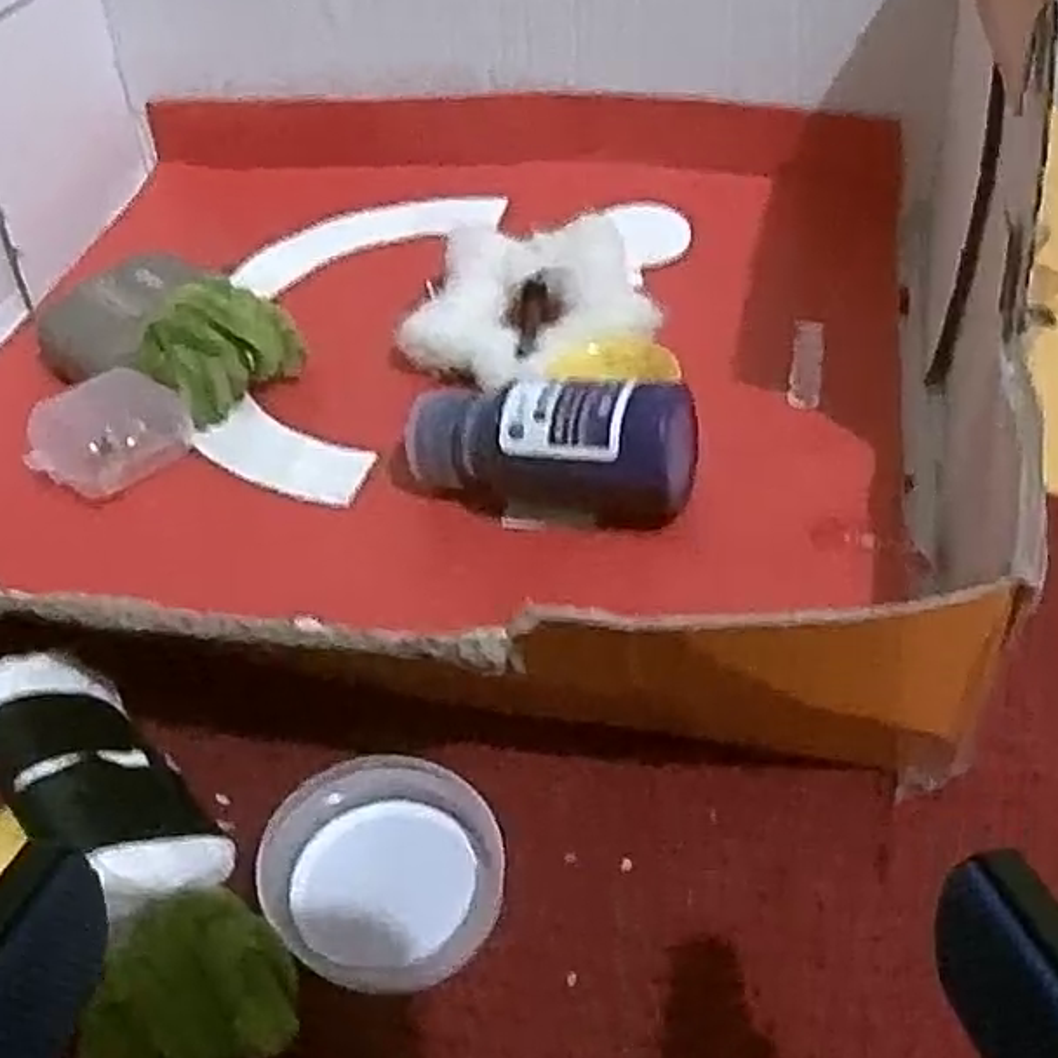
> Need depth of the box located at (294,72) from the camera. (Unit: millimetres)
About 325 millimetres
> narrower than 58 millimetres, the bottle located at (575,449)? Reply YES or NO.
YES
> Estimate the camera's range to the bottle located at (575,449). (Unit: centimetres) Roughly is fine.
About 21 centimetres
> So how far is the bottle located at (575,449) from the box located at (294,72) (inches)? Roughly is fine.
About 8 inches
